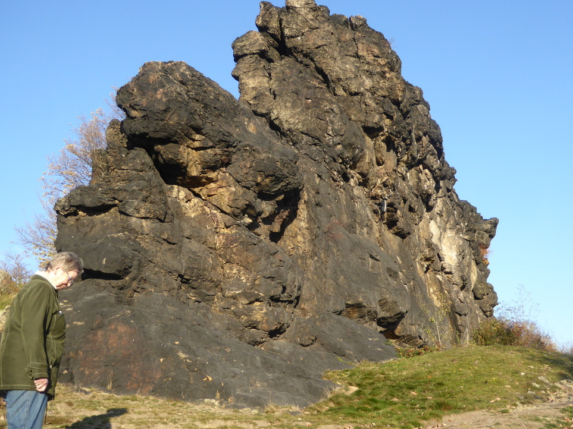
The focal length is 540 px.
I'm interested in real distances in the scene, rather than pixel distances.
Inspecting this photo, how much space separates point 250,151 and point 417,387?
1061 centimetres

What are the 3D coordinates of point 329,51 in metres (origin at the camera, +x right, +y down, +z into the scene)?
(2.68, -10.07, 33.04)

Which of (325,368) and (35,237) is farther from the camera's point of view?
(35,237)

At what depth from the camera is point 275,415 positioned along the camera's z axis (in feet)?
43.1

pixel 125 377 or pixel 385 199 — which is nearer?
pixel 125 377

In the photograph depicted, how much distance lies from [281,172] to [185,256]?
5.57 m

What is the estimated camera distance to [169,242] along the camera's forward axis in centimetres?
1821

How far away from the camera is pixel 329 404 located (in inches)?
597

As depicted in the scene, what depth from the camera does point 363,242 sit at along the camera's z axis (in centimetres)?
2978

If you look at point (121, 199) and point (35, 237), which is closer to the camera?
point (121, 199)

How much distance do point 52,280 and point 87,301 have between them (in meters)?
9.78

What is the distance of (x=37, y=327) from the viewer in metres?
5.94

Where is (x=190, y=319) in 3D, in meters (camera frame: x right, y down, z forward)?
(-3.02, 3.31, 16.89)

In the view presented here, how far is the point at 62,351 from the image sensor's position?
647 centimetres

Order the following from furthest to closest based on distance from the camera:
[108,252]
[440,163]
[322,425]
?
[440,163]
[108,252]
[322,425]

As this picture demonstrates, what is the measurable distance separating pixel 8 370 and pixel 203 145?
14.6m

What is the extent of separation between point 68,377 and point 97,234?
5055 millimetres

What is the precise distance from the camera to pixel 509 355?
20.1 metres

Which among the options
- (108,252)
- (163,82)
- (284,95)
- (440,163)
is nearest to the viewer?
(108,252)

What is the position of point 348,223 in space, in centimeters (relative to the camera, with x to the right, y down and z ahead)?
(355, 52, 3046)

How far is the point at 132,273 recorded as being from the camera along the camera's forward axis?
16564 millimetres

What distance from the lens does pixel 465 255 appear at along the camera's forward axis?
5073 centimetres

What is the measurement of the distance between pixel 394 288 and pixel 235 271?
12611 mm
